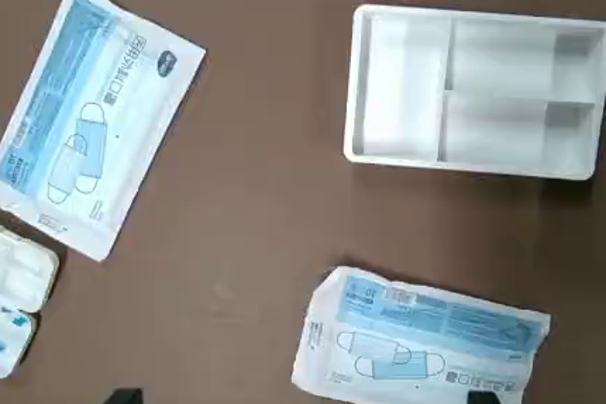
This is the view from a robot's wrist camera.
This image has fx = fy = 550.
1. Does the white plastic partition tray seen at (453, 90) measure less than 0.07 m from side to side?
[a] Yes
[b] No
[b]
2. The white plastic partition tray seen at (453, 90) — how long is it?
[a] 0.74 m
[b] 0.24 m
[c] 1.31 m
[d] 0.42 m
[b]
